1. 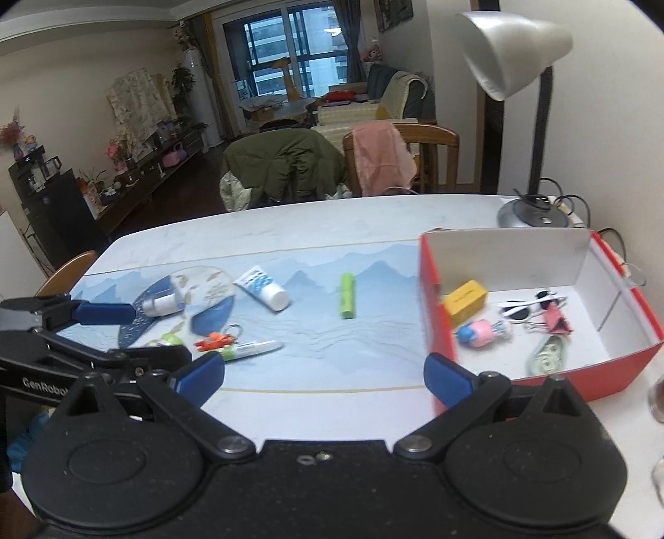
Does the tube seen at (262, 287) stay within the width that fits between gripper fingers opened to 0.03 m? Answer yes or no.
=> no
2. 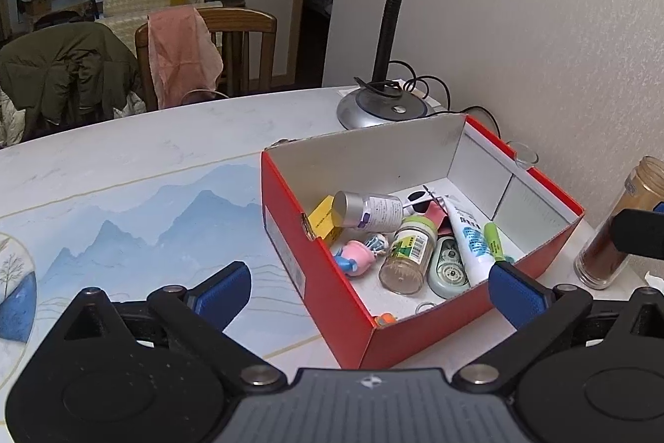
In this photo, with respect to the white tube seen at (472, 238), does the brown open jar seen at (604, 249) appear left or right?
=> right
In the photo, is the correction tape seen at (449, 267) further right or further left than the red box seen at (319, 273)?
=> right
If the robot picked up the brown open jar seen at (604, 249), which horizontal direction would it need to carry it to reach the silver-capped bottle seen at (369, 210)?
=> left
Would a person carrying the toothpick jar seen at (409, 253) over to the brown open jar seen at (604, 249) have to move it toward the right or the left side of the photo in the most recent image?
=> right
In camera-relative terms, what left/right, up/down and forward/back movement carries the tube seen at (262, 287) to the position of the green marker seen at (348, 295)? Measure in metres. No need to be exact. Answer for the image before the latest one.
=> 0.13 m right, 0.01 m down and 0.02 m back
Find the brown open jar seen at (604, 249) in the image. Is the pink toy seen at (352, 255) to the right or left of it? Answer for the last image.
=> left
